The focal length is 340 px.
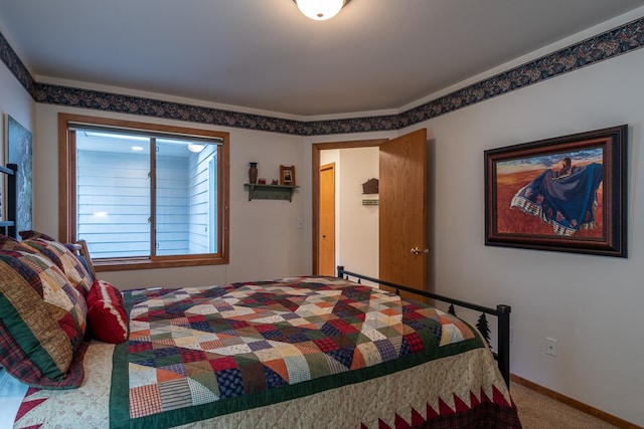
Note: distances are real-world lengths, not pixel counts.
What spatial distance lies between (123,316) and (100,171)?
236 cm

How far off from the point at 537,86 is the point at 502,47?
38 cm

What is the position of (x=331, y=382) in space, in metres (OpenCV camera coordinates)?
(0.03, 0.59, 1.21)

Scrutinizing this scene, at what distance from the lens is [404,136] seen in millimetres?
3342

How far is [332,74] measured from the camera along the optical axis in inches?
111

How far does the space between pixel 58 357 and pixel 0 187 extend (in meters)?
1.67

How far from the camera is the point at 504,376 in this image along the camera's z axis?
1.69m

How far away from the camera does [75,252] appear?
1982mm

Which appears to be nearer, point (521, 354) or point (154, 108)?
point (521, 354)

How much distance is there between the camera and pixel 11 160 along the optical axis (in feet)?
7.29

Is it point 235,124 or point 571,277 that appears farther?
point 235,124

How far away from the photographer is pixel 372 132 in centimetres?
382

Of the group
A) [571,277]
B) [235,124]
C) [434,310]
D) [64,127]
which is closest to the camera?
[434,310]

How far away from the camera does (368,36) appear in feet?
7.26

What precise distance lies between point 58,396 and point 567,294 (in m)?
2.70

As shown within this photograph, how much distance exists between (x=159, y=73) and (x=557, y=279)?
3367mm

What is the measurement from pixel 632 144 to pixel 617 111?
23cm

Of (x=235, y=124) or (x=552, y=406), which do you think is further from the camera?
(x=235, y=124)

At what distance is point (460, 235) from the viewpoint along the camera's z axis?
3029mm

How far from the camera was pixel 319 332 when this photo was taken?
143 centimetres

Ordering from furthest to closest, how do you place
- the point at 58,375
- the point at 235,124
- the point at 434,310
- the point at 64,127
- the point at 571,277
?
1. the point at 235,124
2. the point at 64,127
3. the point at 571,277
4. the point at 434,310
5. the point at 58,375

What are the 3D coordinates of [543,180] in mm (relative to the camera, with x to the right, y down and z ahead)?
(1530, -236, 2359)

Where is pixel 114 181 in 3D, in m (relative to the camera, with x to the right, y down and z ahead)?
(-1.98, -0.32, 3.26)
